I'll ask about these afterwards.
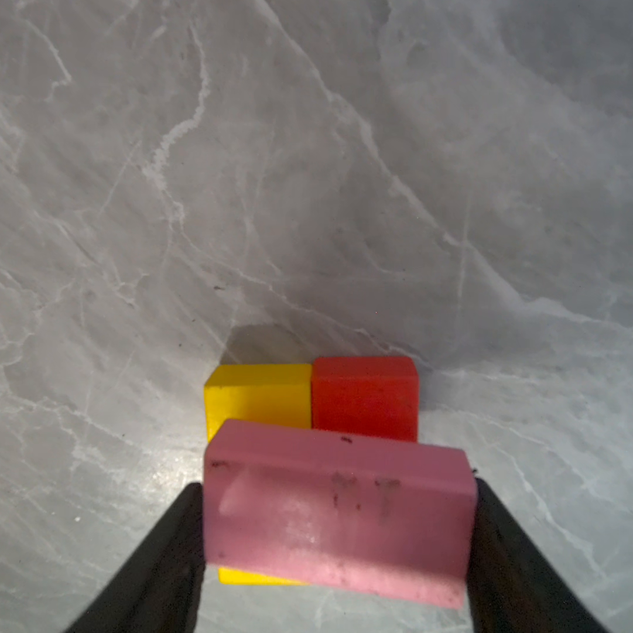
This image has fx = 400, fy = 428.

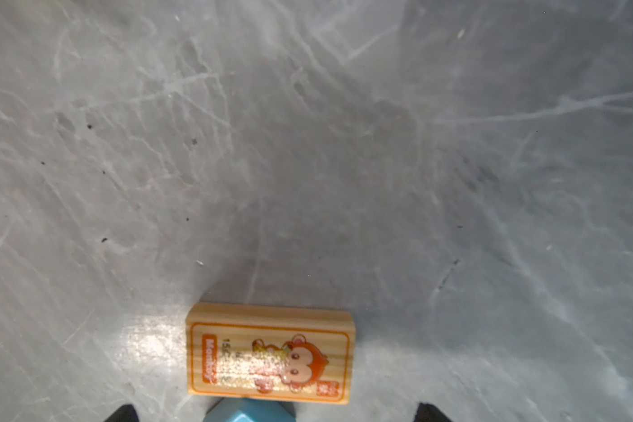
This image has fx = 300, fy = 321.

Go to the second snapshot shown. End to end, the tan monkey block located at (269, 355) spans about 2.3 inches.
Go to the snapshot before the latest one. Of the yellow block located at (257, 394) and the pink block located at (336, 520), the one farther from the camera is the yellow block.
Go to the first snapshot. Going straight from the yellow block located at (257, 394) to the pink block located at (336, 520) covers 1.5 inches.
